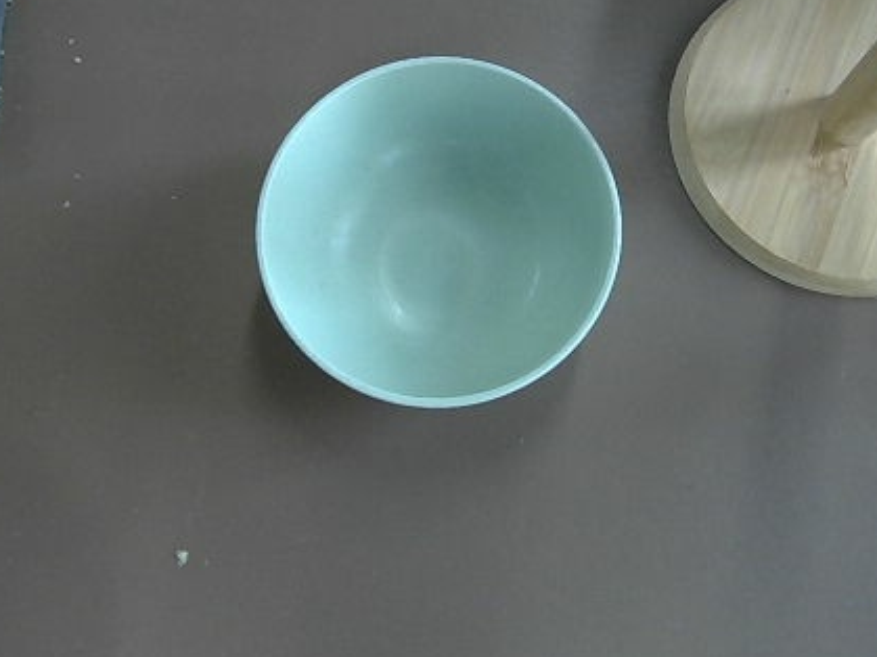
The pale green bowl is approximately 5.2in in width.
